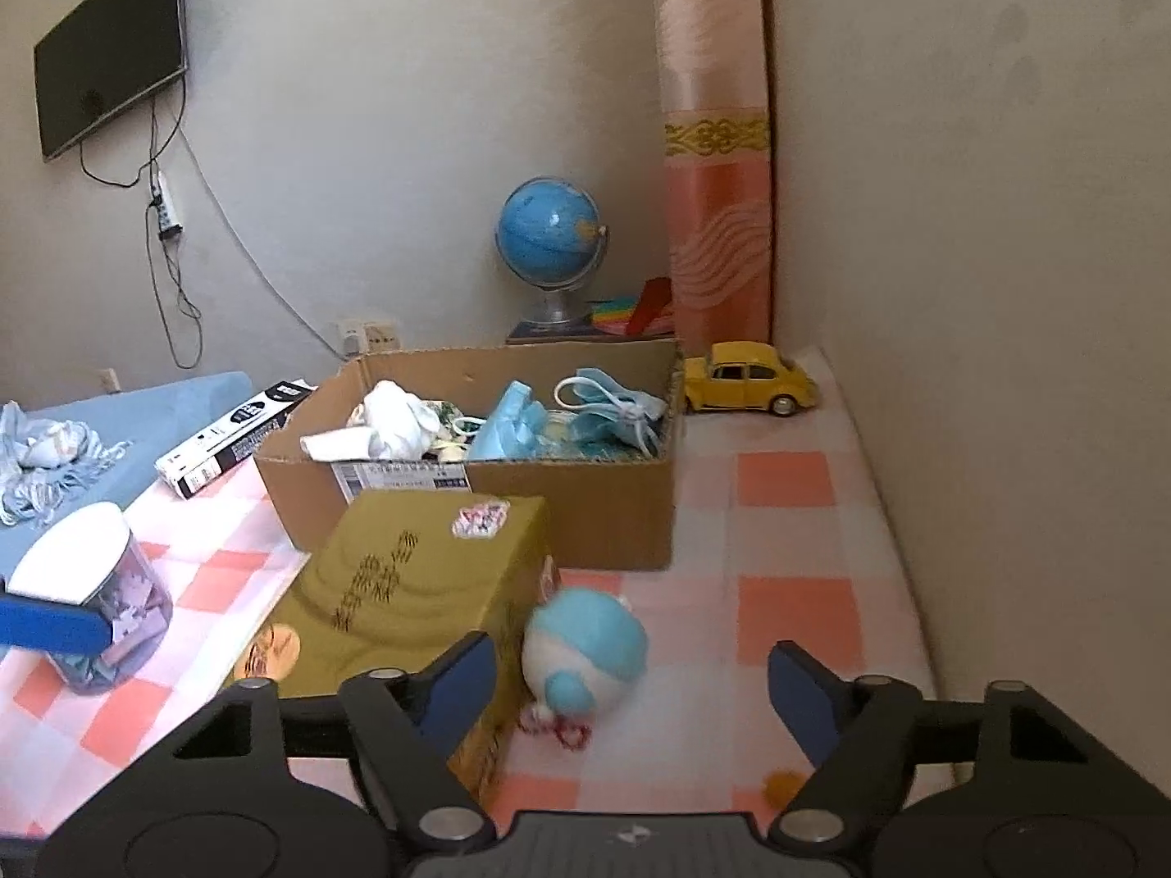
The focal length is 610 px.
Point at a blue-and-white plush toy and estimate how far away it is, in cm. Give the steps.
Position in the image: (583, 648)
Edges: (576, 588), (593, 717)
Size in pixels = sqrt((593 - 576)**2 + (717 - 588)**2) = 130 px
True size ~ 4.8 cm
Depth = focal length * true size / size in pixels = 610 * 4.8 / 130 = 22.5 cm
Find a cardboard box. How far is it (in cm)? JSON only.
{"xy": [611, 511], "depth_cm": 27.4}
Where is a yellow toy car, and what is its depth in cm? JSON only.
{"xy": [738, 374], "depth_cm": 41.4}
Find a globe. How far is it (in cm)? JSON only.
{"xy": [552, 237], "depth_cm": 100.4}
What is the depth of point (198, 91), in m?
0.95
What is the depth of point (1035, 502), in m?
0.16
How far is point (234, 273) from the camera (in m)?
1.26
